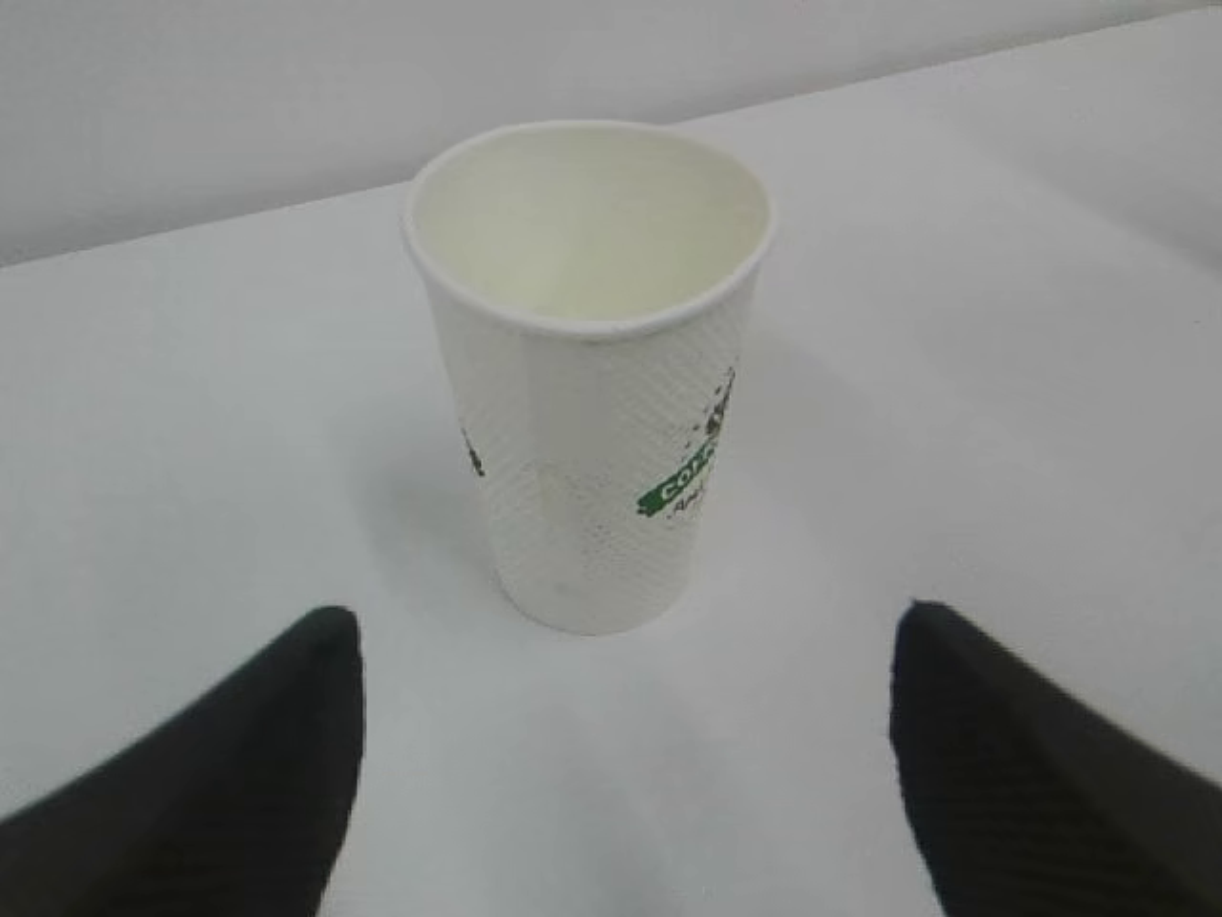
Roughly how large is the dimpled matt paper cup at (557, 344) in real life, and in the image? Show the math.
Real size ≈ 12.3 cm
Opposite edges: (500, 578), (613, 122)
Size in pixels = √((613 − 500)² + (578 − 122)²) = 470 px
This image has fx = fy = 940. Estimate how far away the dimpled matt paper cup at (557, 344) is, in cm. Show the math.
Distance from the camera = focal length × real size / size in pixels = 940 × 12.3 / 470 = 24.6 cm
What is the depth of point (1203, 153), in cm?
47.8
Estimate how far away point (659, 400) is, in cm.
19.1
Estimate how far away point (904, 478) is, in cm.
30.2
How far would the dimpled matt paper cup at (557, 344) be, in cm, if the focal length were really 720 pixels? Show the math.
Distance from the camera = focal length × real size / size in pixels = 720 × 12.3 / 470 = 18.8 cm
